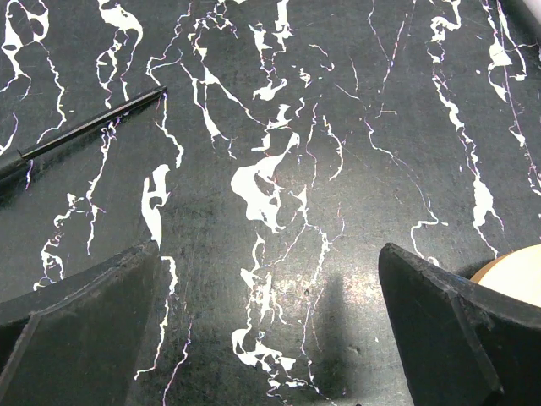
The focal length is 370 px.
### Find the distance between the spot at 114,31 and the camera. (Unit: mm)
223 millimetres

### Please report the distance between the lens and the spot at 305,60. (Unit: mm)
226 millimetres

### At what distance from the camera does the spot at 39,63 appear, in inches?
8.4 inches

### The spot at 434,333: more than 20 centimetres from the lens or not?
no

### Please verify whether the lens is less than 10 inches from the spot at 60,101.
yes

